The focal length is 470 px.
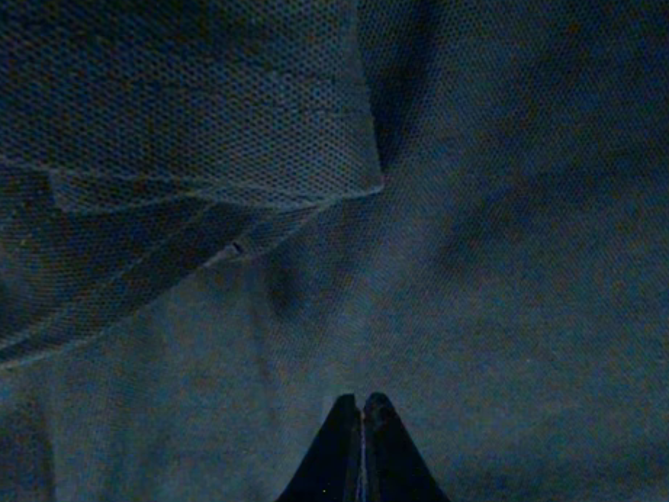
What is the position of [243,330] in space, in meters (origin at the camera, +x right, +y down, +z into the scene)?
(-0.025, 0.022, 0.130)

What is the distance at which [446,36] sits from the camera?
0.315 ft

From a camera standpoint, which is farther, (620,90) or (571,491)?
(571,491)

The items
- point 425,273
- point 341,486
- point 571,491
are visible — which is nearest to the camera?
point 341,486

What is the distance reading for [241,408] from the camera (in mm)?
140

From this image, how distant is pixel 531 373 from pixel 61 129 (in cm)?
12.7

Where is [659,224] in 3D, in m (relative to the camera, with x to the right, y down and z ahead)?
(0.082, -0.007, 0.113)

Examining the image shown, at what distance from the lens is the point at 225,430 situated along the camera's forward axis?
5.67 inches

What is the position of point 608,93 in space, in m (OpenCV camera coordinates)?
(0.061, -0.035, 0.100)

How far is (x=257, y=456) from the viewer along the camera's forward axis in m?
0.147

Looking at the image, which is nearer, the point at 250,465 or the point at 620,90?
the point at 620,90

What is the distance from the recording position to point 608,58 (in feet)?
0.315

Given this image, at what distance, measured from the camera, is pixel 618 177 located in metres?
0.110

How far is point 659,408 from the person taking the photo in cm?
13.3

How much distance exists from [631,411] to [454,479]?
2.30 inches

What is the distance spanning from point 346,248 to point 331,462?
0.060 m

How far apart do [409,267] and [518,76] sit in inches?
2.04

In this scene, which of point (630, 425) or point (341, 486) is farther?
point (630, 425)

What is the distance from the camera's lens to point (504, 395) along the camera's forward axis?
13.6 cm

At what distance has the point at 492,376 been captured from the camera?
134 mm

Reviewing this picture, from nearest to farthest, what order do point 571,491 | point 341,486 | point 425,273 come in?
point 341,486 < point 425,273 < point 571,491

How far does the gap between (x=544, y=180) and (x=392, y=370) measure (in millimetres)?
66

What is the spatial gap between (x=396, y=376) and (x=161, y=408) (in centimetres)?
7.0
